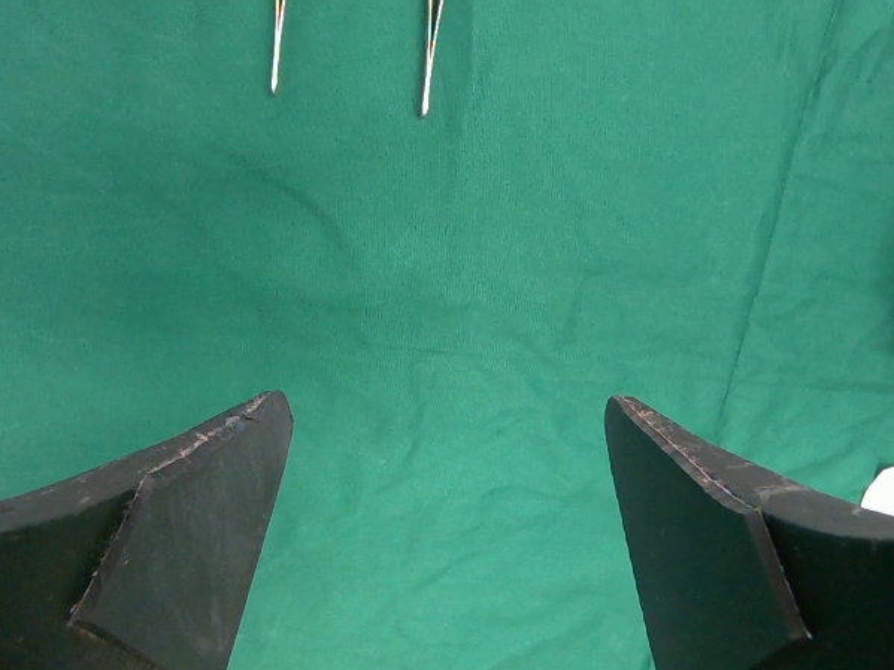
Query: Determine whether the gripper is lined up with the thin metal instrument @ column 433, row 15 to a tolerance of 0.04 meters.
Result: yes
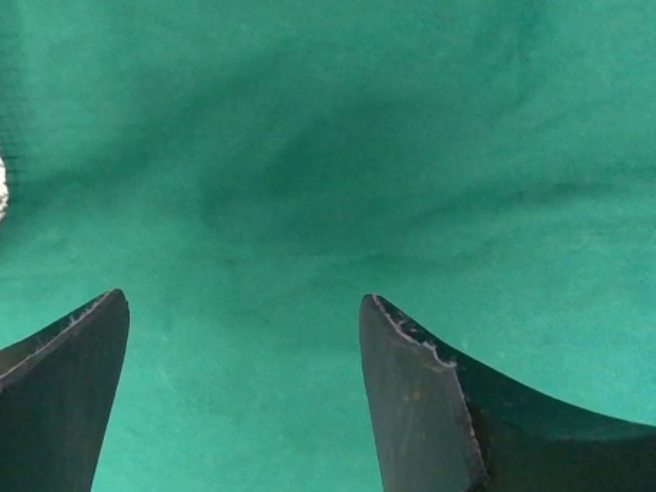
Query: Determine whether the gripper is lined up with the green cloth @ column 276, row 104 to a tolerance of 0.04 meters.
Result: yes
